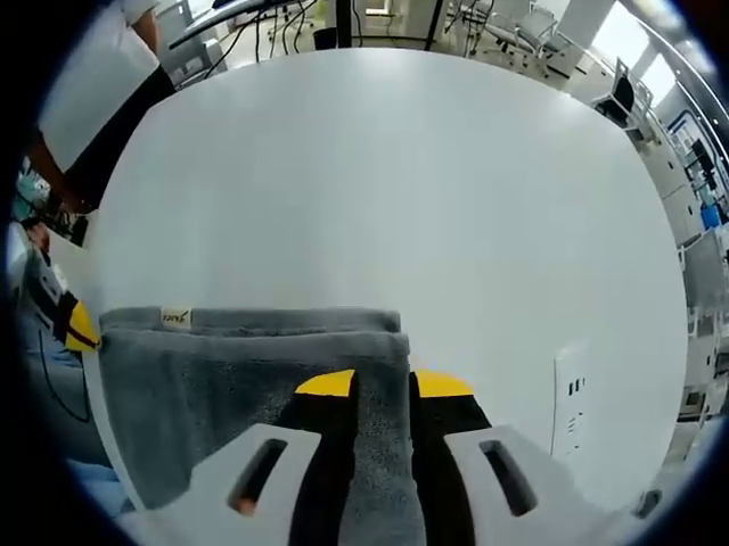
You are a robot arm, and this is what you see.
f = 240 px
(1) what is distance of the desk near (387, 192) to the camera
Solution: The desk near (387, 192) lies at roughly 7.1 inches from the camera.
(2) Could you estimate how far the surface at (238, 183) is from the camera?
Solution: The surface at (238, 183) has a depth from the camera of 7.0 inches.
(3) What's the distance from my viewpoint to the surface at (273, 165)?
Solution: The distance between the lens and the surface at (273, 165) is 7.3 inches.
